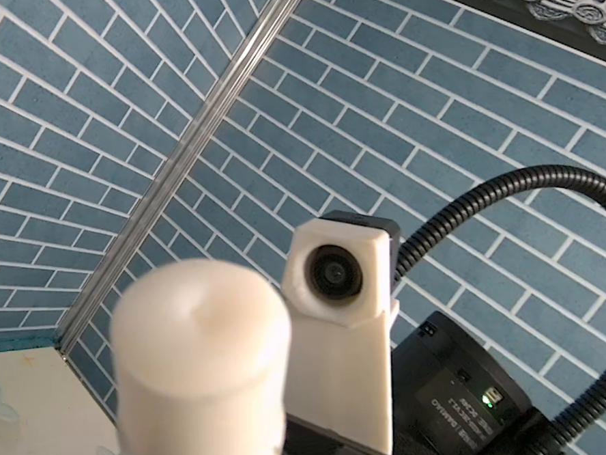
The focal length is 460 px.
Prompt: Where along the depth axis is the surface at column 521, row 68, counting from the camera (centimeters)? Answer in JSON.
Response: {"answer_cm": 72.7}

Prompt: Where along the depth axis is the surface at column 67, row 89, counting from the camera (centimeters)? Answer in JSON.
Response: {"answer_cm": 52.5}

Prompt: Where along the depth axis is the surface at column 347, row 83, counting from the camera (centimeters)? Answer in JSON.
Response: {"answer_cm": 77.6}

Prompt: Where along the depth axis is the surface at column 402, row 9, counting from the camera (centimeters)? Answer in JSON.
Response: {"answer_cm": 77.4}

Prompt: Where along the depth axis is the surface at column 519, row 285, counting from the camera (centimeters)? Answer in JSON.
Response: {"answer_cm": 69.5}

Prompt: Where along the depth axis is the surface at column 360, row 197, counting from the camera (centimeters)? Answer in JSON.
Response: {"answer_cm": 74.8}

